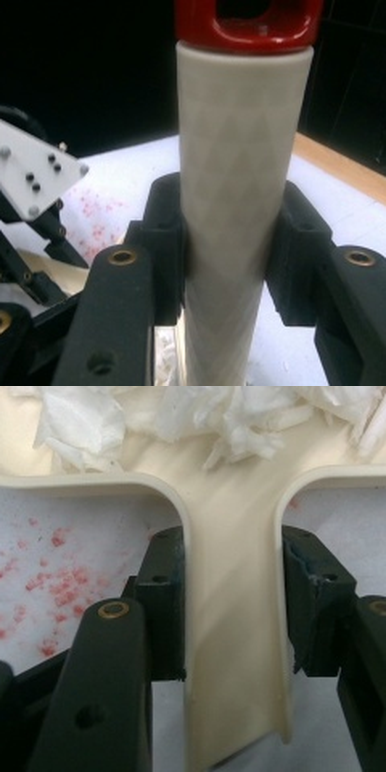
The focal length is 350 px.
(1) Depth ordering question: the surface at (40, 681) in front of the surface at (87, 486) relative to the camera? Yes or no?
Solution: Yes.
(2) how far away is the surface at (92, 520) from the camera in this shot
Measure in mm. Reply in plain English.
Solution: The surface at (92, 520) sits 119 millimeters from the camera.
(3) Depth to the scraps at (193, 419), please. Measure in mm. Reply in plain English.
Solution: The range from the camera to the scraps at (193, 419) is 97 millimeters.
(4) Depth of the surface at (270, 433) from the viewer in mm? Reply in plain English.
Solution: In this image, the depth of the surface at (270, 433) is roughly 100 millimeters.
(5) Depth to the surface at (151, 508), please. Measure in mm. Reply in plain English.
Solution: The picture puts the surface at (151, 508) at a depth of 112 millimeters.
